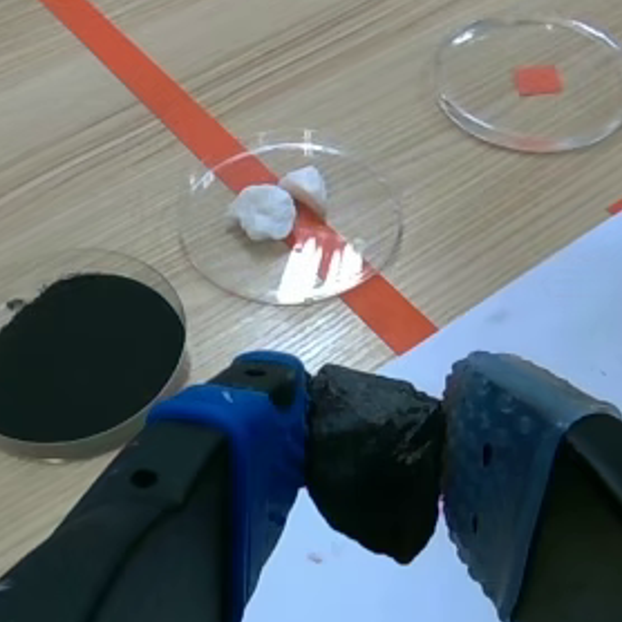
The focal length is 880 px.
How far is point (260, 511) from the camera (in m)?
0.128
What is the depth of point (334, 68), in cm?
41.8
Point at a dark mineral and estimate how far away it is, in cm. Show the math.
Pixel: (374, 430)
Opposite edges: (367, 546), (379, 377)
Size in pixels = √((379 − 367)² + (546 − 377)²) = 169 px
Real size ≈ 2.9 cm
Depth = focal length × real size ÷ size in pixels = 880 × 2.9 ÷ 169 = 15.1 cm
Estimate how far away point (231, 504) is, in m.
0.120
